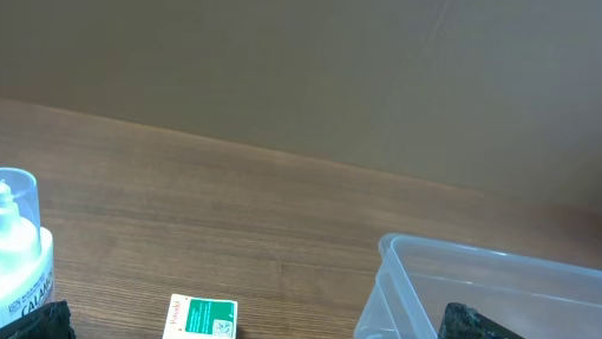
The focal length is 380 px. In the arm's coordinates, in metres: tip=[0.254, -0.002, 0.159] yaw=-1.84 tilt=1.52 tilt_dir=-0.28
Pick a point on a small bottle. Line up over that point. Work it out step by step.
Small bottle: at (4, 286)
Spot straight below the gripper: below the image
Gap right in the image ≈ -0.108 m
Gap up in the image ≈ 0.071 m
Image right, in the arm's axes = (cos(yaw), sin(yaw)) = (cos(-1.84), sin(-1.84)) = (-0.266, -0.964)
Image up, in the arm's axes = (-sin(yaw), cos(yaw)) = (0.964, -0.266)
Move = gap right * image right + gap up * image up = -0.108 * (-0.266, -0.964) + 0.071 * (0.964, -0.266) = (0.097, 0.085) m
New position = tip + move = (0.254, -0.002) + (0.097, 0.085) = (0.351, 0.083) m
Distance to move = sqrt(0.097^2 + 0.085^2) = 0.129 m
Lined up already (within 0.02 m)? 0.129 >= 0.02, so no
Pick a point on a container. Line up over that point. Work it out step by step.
Container: at (565, 304)
Spot straight below the gripper: below the image
Gap right in the image ≈ 0.294 m
Gap up in the image ≈ 0.167 m
Image right, in the arm's axes = (cos(yaw), sin(yaw)) = (cos(-1.84), sin(-1.84)) = (-0.266, -0.964)
Image up, in the arm's axes = (-sin(yaw), cos(yaw)) = (0.964, -0.266)
Move = gap right * image right + gap up * image up = 0.294 * (-0.266, -0.964) + 0.167 * (0.964, -0.266) = (0.083, -0.328) m
New position = tip + move = (0.254, -0.002) + (0.083, -0.328) = (0.337, -0.330) m
Distance to move = sqrt(0.083^2 + (-0.328)^2) = 0.338 m
Lined up already (within 0.02 m)? 0.338 >= 0.02, so no
